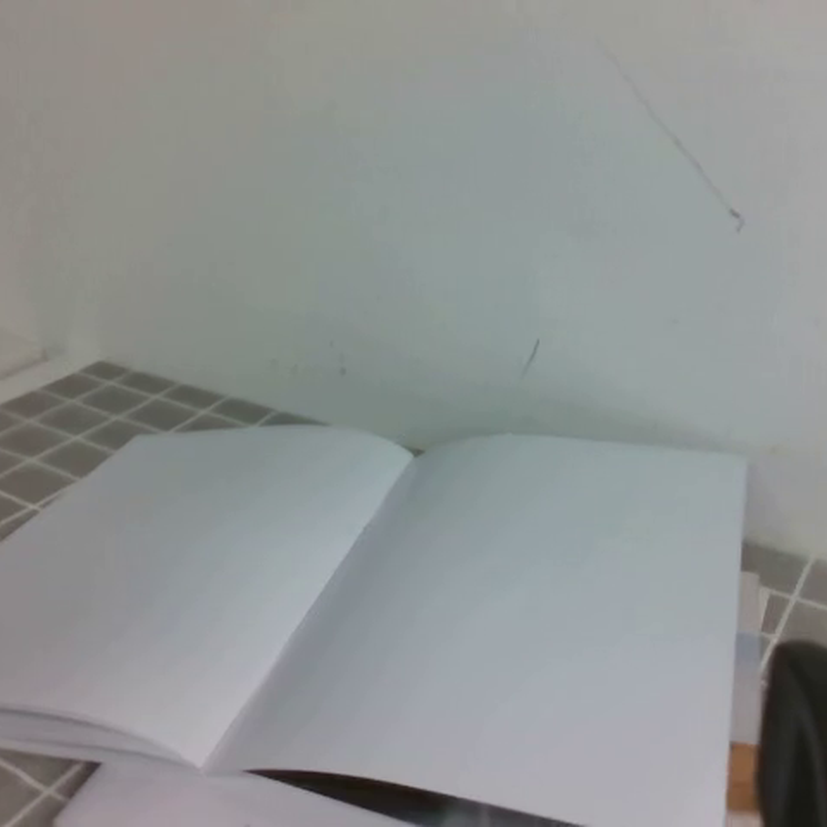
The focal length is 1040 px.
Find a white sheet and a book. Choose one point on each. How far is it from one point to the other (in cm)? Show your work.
White sheet: pixel (519, 641), depth ≈ 48.5 cm
Book: pixel (488, 619), depth ≈ 50.1 cm
Offset across the image ≈ 1.5 cm
Depth offset = 50.1 - 48.5 = 1.6 cm
Distance = sqrt(offset across the image^2 + depth offset^2) = sqrt(1.5^2 + 1.6^2) = 2.2 cm
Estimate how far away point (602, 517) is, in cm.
57.2
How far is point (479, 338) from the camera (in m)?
0.690
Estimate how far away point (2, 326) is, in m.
0.943
